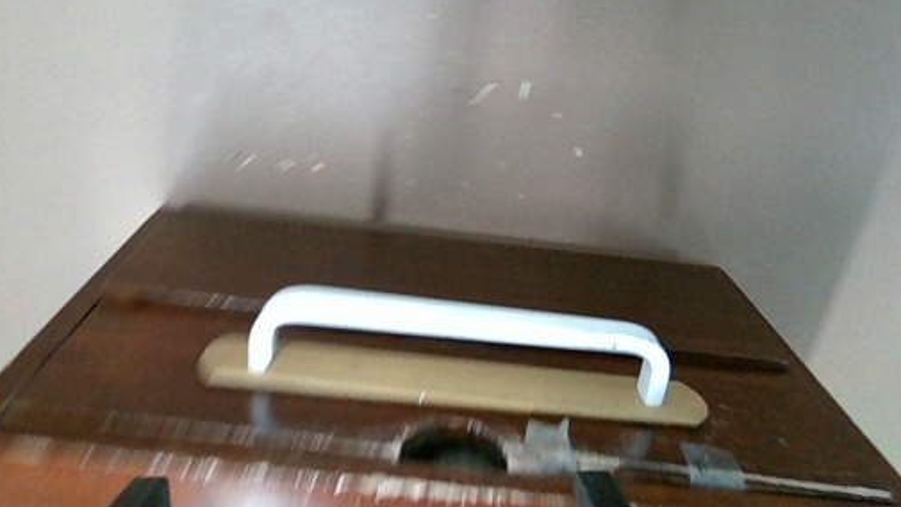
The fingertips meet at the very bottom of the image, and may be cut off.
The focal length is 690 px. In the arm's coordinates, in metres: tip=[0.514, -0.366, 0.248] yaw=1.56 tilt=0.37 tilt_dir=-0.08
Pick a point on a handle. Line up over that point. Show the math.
Handle: pixel (295, 306)
Spot straight below the gripper: (401, 153)
Gap right in the picture ≈ -0.035 m
Gap up in the picture ≈ -0.006 m
Picture right, in the arm's axes = (cos(yaw), sin(yaw)) = (cos(1.56), sin(1.56)) = (0.011, 1.000)
Picture up, in the arm's axes = (-sin(yaw), cos(yaw)) = (-1.000, 0.011)
Move = gap right · picture right + gap up · picture up = -0.035 · (0.011, 1.000) + (-0.006) · (-1.000, 0.011) = (0.006, -0.035) m
Target = tip + move = (0.514, -0.366) + (0.006, -0.035) = (0.520, -0.401) m
Distance to move = √(0.006² + (-0.035)²) = 0.036 m
Lined up to begin with (within 0.02 m)? 0.036 ≥ 0.02, so no
